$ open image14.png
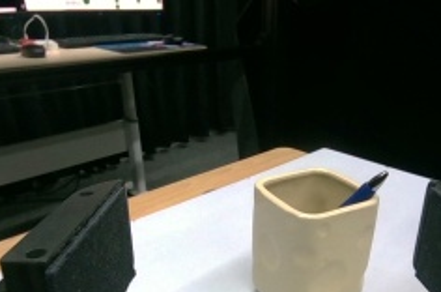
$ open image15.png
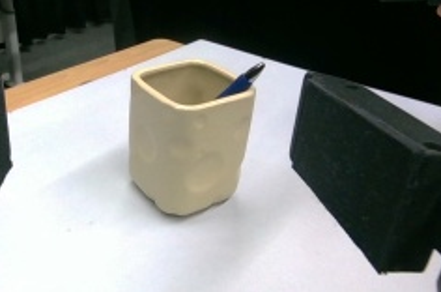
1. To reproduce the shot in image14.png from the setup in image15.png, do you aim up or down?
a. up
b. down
a
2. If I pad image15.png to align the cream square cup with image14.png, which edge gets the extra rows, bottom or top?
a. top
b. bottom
a
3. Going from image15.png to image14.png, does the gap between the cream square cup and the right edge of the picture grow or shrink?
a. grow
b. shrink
b
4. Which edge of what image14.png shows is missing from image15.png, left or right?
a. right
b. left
b
